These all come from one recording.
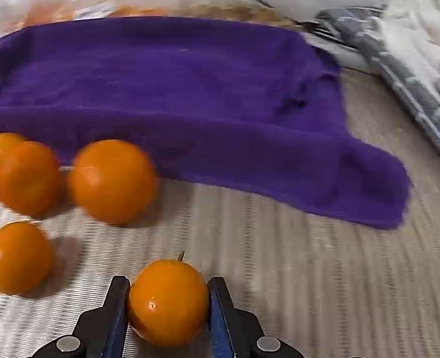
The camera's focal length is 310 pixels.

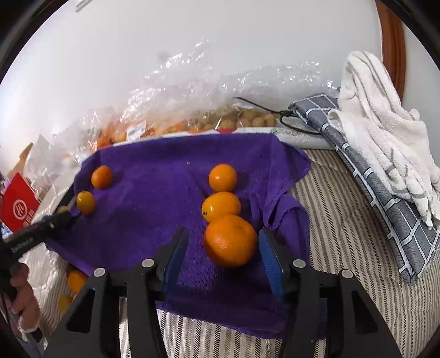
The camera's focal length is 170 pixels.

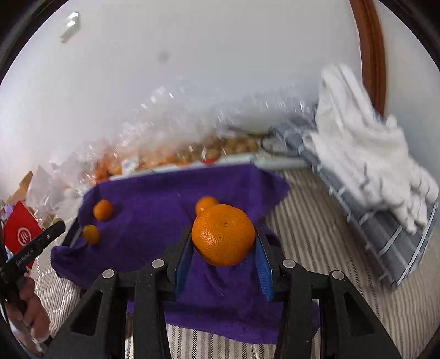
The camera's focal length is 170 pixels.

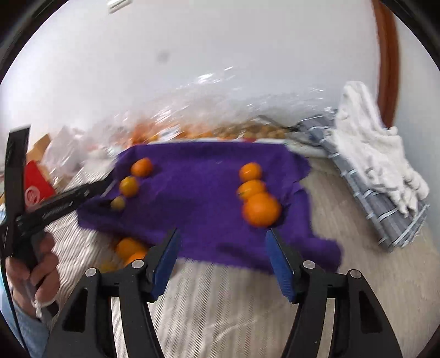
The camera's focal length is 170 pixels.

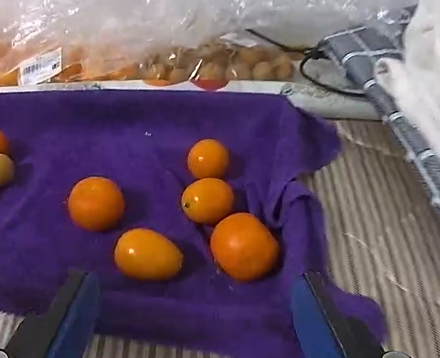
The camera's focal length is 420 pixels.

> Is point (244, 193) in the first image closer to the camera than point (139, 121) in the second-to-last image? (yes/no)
Yes.
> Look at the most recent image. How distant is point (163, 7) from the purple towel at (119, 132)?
Approximately 14.5 centimeters.
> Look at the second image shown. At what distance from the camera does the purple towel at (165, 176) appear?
Approximately 22.5 centimeters.
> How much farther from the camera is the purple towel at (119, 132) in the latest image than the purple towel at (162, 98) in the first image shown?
13.4 centimeters.
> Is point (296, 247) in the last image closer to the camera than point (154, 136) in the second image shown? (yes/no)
Yes.
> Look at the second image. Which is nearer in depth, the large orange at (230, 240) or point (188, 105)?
The large orange at (230, 240).
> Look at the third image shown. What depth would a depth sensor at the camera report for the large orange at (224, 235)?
Approximately 9.7 centimeters.
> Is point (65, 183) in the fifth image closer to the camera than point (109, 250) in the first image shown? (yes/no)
No.
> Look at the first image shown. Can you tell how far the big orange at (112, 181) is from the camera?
Approximately 12.9 centimeters.
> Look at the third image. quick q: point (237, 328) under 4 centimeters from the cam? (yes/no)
No.
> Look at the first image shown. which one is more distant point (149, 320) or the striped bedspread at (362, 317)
The striped bedspread at (362, 317).
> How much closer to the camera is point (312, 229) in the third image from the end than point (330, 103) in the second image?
3.4 centimeters.
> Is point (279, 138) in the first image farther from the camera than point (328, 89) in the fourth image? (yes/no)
No.
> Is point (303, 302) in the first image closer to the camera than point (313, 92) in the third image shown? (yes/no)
Yes.
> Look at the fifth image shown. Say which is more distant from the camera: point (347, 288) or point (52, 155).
Point (52, 155).
